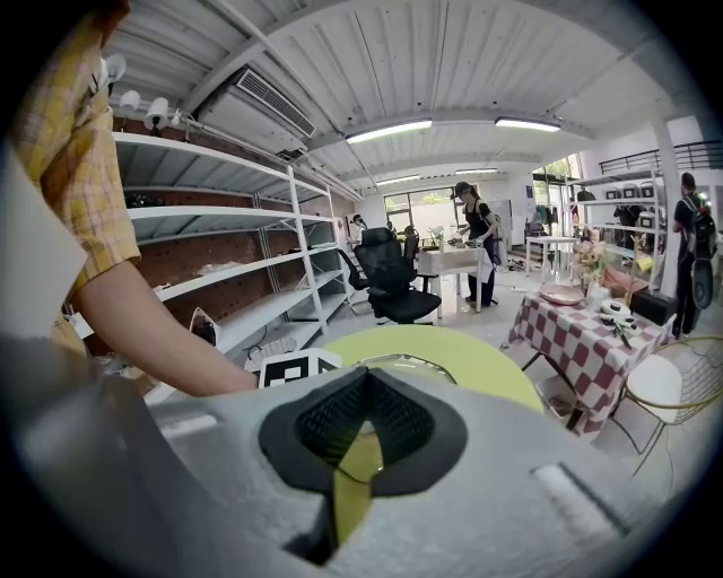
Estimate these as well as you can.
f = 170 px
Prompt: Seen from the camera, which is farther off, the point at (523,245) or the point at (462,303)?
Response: point at (523,245)

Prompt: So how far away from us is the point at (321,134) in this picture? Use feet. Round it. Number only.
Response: 7

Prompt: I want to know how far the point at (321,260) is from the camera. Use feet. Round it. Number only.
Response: 10

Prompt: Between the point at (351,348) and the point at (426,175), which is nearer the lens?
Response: point at (351,348)

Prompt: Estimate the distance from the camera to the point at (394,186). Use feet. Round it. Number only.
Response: 15

